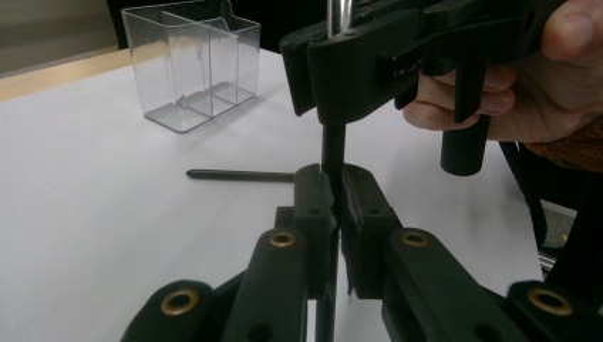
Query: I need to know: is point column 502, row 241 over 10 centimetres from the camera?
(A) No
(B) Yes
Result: B
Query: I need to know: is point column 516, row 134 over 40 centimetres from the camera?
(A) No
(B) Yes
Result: A
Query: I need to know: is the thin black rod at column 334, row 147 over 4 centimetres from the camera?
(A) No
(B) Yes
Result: B
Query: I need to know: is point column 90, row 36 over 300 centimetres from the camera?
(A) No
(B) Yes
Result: A
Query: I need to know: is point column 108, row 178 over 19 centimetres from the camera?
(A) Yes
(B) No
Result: A
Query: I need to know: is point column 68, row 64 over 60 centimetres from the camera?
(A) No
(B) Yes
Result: A
